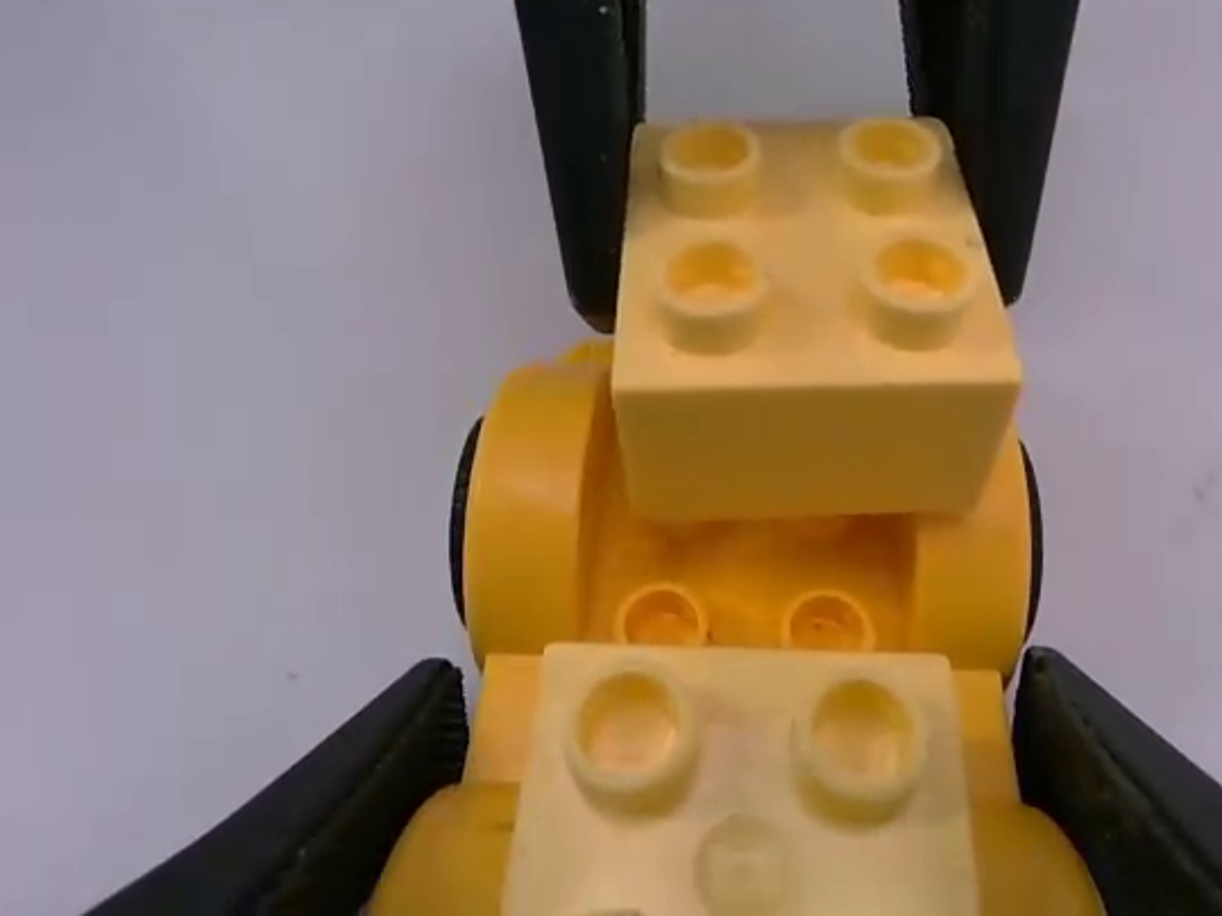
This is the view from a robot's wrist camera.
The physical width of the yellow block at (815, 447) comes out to 3.1cm.
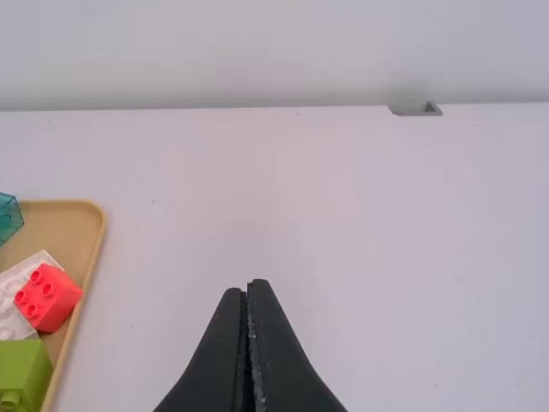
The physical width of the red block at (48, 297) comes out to 3.7cm.
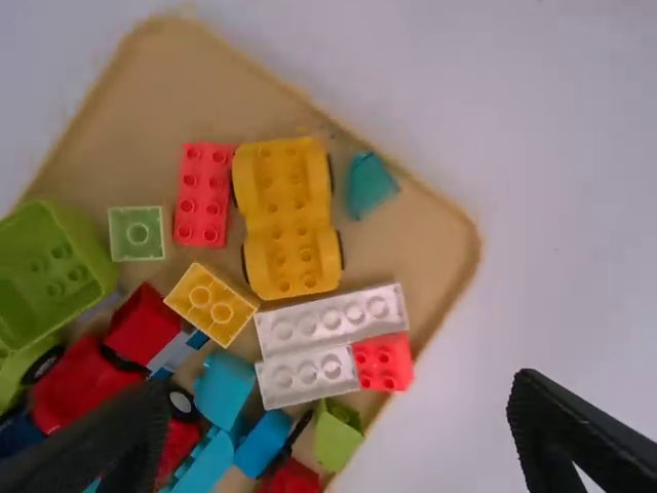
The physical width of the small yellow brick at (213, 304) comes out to 5.0cm.
